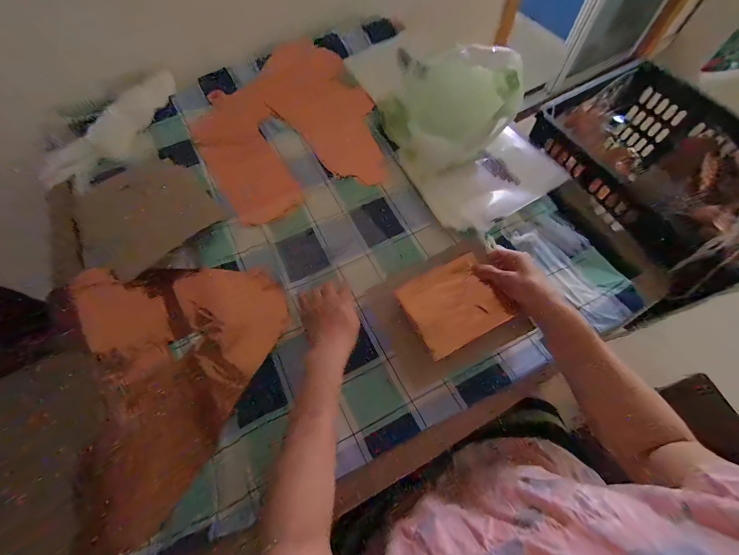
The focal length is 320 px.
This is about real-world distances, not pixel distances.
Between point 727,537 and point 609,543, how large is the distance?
0.072 meters

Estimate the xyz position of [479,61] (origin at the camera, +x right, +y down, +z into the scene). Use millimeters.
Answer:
(190, -373, 547)

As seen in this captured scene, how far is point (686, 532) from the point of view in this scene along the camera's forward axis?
23.8 centimetres

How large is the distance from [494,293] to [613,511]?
269mm

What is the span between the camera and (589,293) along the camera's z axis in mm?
505

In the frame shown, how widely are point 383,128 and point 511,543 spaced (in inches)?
25.56

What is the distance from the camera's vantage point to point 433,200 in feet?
1.964

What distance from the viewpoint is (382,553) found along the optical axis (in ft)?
1.096

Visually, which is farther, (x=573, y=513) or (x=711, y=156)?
(x=711, y=156)

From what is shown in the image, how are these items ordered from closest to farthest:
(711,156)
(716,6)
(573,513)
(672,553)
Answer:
1. (672,553)
2. (573,513)
3. (716,6)
4. (711,156)

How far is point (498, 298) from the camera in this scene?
47.4cm

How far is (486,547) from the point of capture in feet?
0.961

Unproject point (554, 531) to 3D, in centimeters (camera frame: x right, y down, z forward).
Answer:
(16.3, 22.4, 28.0)

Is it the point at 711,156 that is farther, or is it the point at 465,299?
the point at 711,156

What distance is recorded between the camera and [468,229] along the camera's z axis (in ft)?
1.816

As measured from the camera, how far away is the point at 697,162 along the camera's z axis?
25.41 inches

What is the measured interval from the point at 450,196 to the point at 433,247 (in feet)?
0.391

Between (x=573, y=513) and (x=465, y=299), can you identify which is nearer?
(x=573, y=513)

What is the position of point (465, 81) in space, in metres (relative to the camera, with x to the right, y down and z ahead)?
(0.171, -0.351, 0.567)

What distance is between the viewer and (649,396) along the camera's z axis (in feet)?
1.217

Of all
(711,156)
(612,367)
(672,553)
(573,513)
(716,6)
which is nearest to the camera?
(672,553)

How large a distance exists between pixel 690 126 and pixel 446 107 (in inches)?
20.09

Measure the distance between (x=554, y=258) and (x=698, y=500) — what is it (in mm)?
355
